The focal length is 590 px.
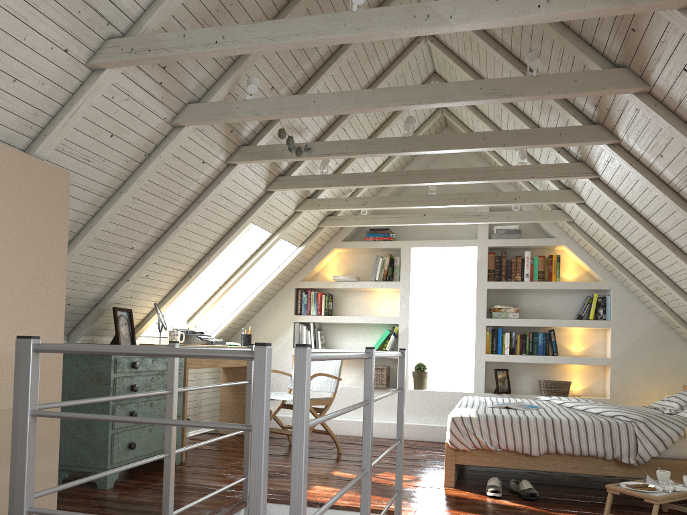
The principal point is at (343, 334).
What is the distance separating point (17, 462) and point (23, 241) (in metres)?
1.13

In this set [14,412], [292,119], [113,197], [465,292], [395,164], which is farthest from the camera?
[465,292]

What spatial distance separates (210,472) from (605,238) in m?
3.26

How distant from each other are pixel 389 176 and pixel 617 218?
4.94 feet

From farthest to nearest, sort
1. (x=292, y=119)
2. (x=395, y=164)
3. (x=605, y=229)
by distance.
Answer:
(x=395, y=164) → (x=605, y=229) → (x=292, y=119)

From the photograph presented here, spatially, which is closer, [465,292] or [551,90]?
[551,90]

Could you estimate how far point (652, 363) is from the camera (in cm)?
495

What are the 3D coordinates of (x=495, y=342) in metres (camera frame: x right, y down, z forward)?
(1.37, 0.07, 5.30)

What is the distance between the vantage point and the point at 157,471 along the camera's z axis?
3758 millimetres

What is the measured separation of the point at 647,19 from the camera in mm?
2005

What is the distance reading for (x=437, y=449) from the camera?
4878mm

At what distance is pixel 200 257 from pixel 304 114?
5.68 feet

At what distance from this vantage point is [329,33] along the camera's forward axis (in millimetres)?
2015

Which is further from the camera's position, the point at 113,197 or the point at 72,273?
the point at 72,273

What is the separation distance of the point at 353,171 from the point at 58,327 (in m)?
2.93

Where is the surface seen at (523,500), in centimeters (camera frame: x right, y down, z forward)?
(100, 93, 329)

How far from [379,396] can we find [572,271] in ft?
12.0

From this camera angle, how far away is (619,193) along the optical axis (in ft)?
11.3

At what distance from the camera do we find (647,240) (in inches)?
146

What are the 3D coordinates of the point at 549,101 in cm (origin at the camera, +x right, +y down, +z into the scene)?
(107, -121, 307)

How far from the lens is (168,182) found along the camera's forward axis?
320 cm

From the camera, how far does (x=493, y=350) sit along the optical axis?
5306mm

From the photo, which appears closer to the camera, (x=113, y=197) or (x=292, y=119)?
(x=113, y=197)
